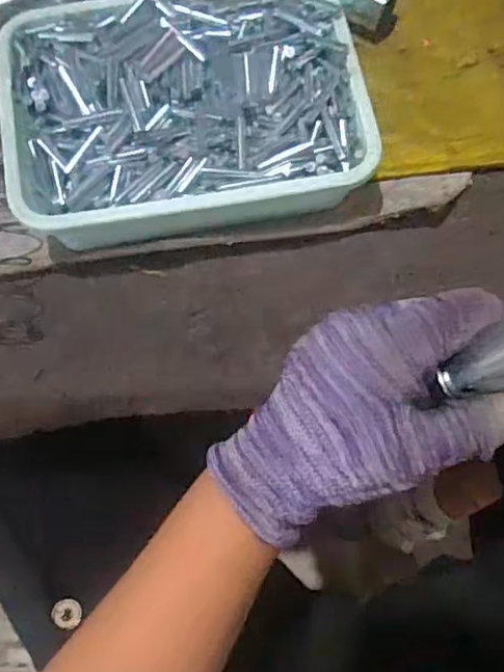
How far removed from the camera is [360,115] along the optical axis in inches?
11.60

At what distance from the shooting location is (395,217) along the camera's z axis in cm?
32.3

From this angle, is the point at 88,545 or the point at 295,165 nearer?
the point at 295,165

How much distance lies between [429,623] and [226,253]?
0.284 m

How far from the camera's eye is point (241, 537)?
0.870 ft

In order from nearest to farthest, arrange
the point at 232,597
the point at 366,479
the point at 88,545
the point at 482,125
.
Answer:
the point at 366,479 → the point at 232,597 → the point at 482,125 → the point at 88,545

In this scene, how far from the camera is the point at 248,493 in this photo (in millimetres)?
252

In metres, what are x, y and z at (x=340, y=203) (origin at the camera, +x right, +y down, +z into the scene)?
(0.046, -0.070, 0.325)

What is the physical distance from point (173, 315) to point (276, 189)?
7.9 cm

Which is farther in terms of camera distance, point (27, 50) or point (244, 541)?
point (27, 50)

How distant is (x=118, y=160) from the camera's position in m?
0.289

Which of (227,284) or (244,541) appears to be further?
(227,284)

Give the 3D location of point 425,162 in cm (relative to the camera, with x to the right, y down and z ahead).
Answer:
(9.4, -9.4, 33.5)

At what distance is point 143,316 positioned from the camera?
1.017 ft

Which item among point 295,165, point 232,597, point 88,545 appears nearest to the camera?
point 232,597

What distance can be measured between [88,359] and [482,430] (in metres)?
0.182

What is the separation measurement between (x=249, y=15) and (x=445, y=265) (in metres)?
0.159

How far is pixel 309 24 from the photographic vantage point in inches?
12.14

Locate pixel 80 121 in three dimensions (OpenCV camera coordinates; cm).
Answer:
(-8.0, -10.1, 29.4)

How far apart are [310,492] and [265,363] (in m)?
0.075

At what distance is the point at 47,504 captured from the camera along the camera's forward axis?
1.257 ft

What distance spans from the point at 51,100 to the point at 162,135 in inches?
2.11

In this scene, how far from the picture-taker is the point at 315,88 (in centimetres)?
30.0
